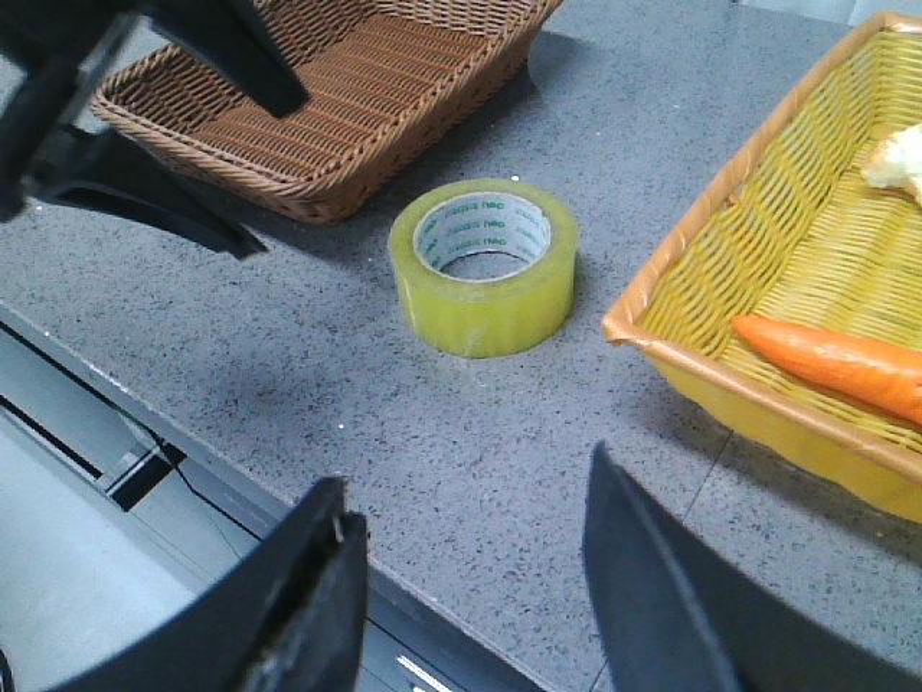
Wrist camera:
Which way the tape at (476, 317) moves to reach the yellow basket at (785, 238), left or right in the image: right.
In this photo, the way the carrot at (872, 371) must go, left or right, to reach the tape at (476, 317) is left.
